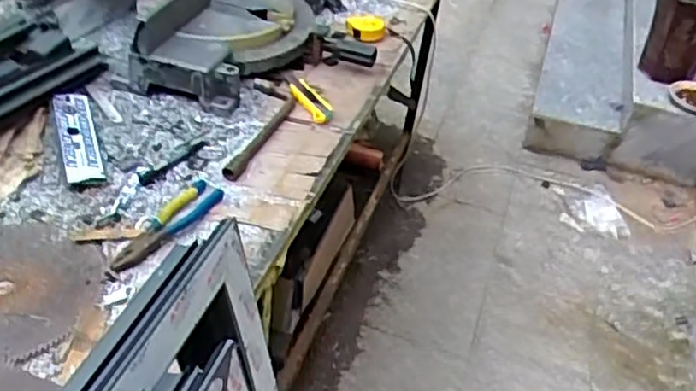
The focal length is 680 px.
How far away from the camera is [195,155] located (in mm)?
1091

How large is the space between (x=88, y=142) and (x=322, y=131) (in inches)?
14.74

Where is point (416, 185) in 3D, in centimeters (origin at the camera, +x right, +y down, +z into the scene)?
(22.8, -3.3, 227.2)

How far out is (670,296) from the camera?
1.899 metres

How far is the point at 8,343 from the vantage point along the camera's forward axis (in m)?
0.785

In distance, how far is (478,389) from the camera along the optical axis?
1611mm

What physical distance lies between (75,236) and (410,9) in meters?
0.967

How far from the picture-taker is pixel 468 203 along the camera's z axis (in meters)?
2.214

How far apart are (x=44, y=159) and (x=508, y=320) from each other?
121.0cm

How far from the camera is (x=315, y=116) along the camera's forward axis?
118.1 centimetres

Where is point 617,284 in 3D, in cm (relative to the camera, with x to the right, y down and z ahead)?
(75.6, 25.0, 191.8)

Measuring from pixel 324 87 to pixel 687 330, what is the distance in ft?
4.027

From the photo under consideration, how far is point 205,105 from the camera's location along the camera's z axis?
1.186 m

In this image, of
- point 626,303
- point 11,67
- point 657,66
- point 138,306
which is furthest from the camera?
point 657,66

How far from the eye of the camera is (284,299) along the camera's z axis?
1523mm

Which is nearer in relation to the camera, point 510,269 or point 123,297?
point 123,297

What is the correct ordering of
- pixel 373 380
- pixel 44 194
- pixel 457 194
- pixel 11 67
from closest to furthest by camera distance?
1. pixel 44 194
2. pixel 11 67
3. pixel 373 380
4. pixel 457 194

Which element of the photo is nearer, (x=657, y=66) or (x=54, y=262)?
(x=54, y=262)

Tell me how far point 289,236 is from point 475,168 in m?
1.531

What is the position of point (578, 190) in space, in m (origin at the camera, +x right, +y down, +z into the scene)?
(0.767, -0.016, 2.279)

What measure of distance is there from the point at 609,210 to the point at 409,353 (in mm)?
923

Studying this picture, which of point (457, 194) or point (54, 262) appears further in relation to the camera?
point (457, 194)

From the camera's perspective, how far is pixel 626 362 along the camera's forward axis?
1727mm
